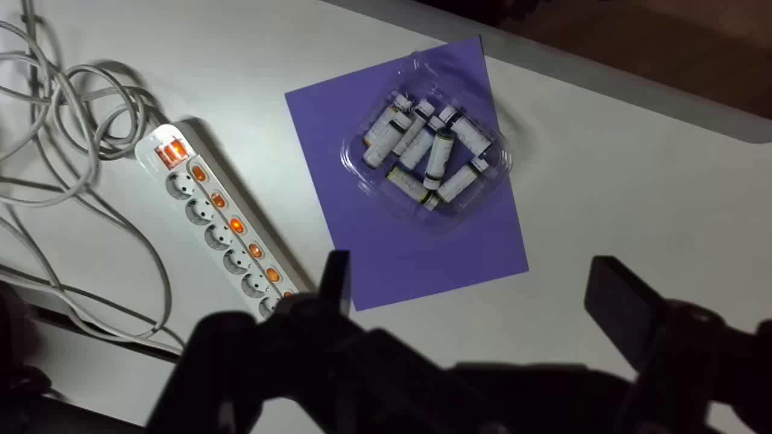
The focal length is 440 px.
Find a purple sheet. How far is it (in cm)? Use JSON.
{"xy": [421, 260], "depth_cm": 63.5}
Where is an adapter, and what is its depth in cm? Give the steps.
Position in the image: (226, 228)
Endpoints: (194, 237), (245, 200)
Size in pixels = √((245 − 194)² + (237 − 200)²) = 63 px
Real size ≈ 8.6 cm
Depth = focal length × real size ÷ size in pixels = 440 × 8.6 ÷ 63 = 60.1 cm
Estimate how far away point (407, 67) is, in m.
0.561
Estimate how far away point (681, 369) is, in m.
0.088
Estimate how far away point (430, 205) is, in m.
0.596
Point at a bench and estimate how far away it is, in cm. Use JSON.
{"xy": [602, 175], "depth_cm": 58.9}
